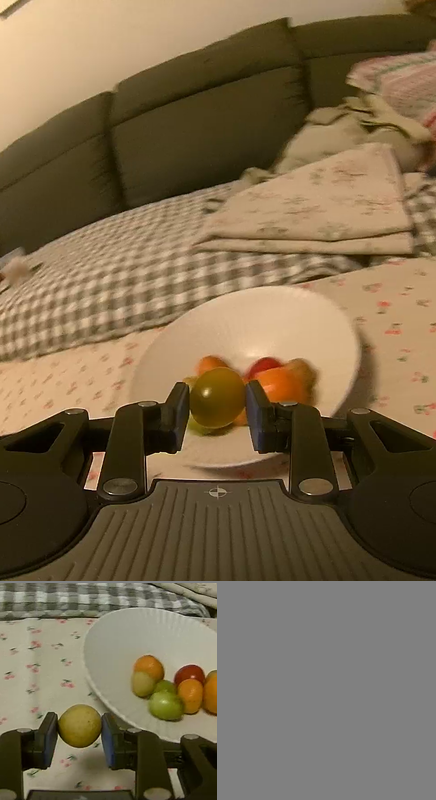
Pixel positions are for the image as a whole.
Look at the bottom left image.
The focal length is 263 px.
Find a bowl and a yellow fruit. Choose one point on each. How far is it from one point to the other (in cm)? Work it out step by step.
Bowl: at (154, 635), depth ~ 34.6 cm
Yellow fruit: at (80, 725), depth ~ 14.0 cm
Gap across the image ~ 12.1 cm
Depth gap = 34.6 - 14.0 = 20.6 cm
Straight-line distance = sqrt(gap across the image**2 + depth gap**2) = sqrt(12.1**2 + 20.6**2) = 23.9 cm
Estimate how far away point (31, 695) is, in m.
0.276
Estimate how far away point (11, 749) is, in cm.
8.7
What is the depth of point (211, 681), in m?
0.248
